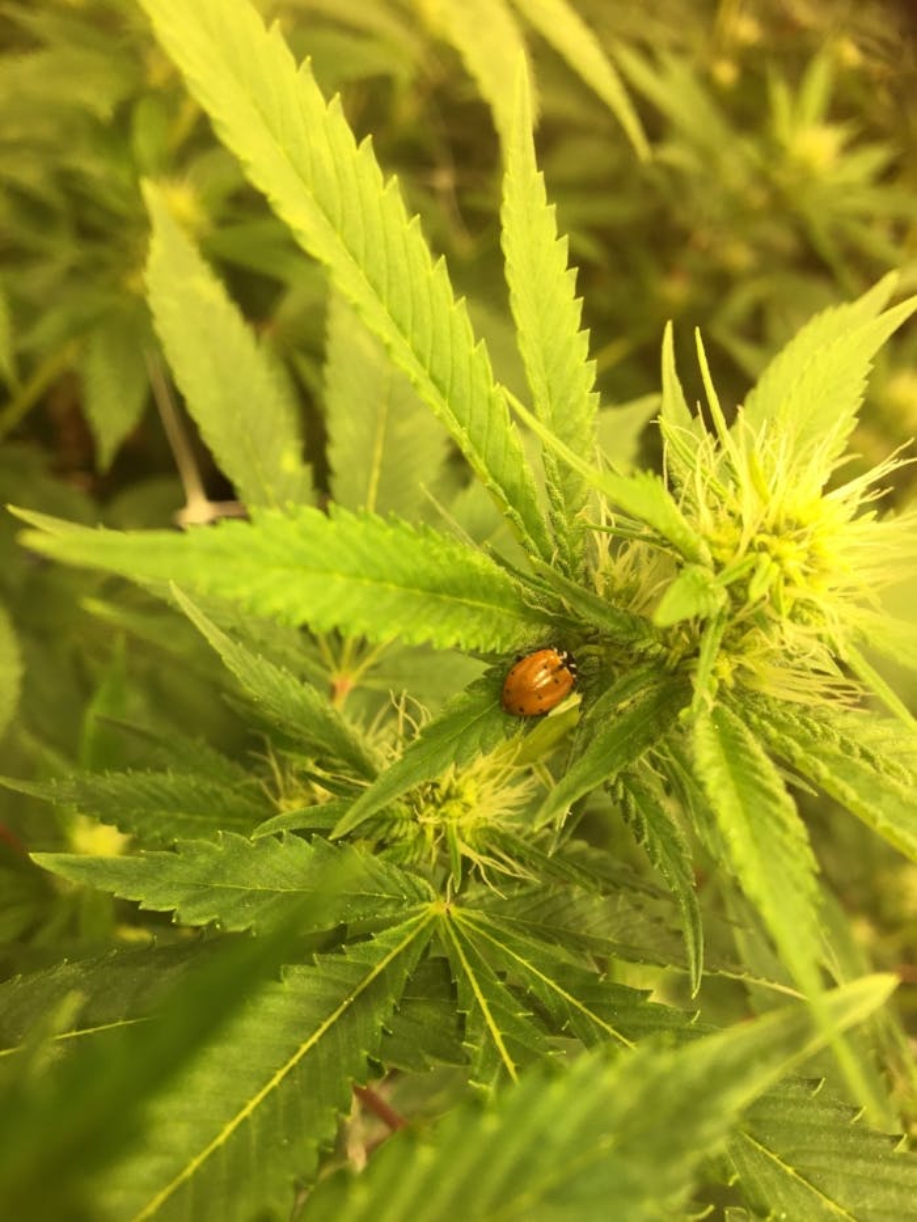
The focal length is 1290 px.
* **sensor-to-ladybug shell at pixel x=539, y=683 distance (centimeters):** 9.9
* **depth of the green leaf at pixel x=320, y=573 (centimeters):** 8.3
